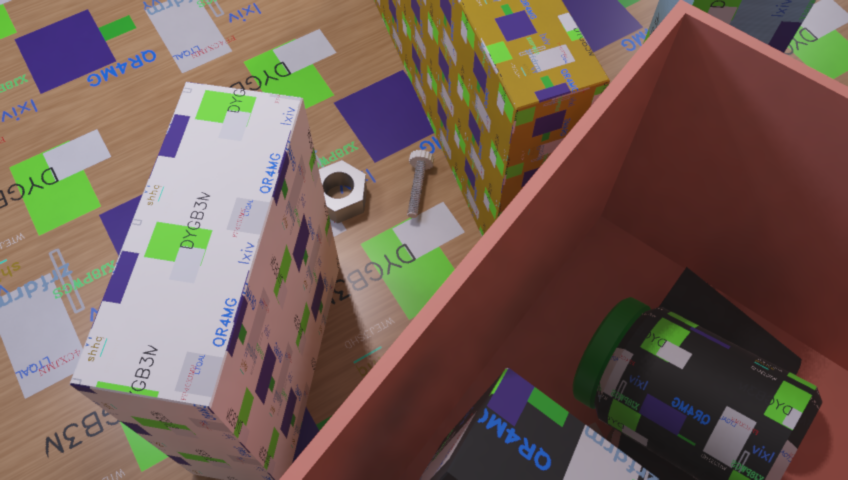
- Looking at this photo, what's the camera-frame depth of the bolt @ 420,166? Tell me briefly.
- I'd estimate 608 mm.
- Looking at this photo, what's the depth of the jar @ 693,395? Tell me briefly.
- I'd estimate 412 mm.
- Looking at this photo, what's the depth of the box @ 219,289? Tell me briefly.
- I'd estimate 354 mm.
